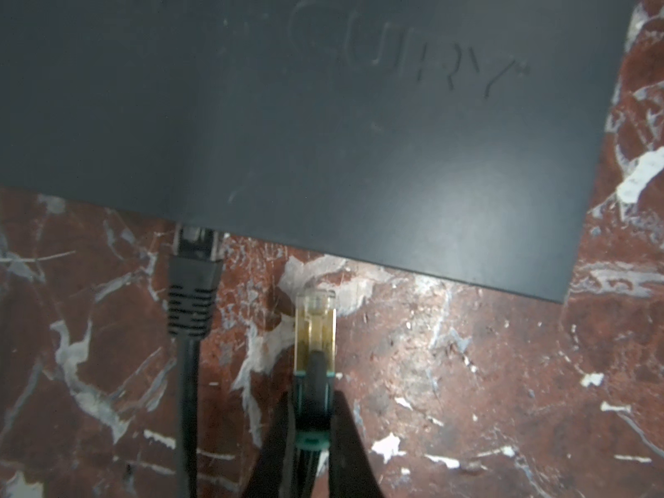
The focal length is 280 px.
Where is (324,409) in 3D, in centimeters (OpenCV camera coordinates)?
(-0.2, 4.3, 8.1)

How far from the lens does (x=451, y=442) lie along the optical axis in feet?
0.350

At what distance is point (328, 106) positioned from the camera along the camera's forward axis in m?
0.070

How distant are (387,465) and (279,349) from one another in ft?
0.188

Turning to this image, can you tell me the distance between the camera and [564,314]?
0.110 metres

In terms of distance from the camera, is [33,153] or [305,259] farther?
[305,259]

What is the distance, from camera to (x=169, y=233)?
0.293 ft

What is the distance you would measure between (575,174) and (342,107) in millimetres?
65

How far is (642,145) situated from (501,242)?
8.1 cm

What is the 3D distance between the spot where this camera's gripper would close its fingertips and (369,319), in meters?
0.035

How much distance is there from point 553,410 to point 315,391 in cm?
9.5

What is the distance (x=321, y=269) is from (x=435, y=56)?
6.5cm

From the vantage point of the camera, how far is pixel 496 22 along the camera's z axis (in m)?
0.075

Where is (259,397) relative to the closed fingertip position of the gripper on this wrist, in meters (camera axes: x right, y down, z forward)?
(-0.019, -0.002, 0.002)

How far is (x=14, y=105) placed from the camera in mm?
60

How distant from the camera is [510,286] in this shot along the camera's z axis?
0.080 m

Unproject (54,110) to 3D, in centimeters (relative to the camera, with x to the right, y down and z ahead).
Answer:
(-6.5, -3.0, 6.1)

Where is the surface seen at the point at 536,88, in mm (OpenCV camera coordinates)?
(54, -40, 77)

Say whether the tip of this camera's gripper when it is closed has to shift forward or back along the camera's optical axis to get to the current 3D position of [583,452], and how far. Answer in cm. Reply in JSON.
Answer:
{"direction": "forward", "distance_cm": 2.0}

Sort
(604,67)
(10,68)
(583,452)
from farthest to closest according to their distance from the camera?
(583,452) → (604,67) → (10,68)

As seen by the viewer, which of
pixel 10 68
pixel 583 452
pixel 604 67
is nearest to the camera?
pixel 10 68

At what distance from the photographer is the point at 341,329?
9.9 centimetres

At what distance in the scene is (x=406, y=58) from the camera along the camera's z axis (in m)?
0.072

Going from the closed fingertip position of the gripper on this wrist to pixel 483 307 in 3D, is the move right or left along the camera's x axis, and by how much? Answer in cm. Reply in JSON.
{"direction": "right", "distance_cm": 6.1}

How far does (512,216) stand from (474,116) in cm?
2.7

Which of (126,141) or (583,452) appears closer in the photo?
(126,141)

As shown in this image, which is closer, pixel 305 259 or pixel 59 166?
pixel 59 166
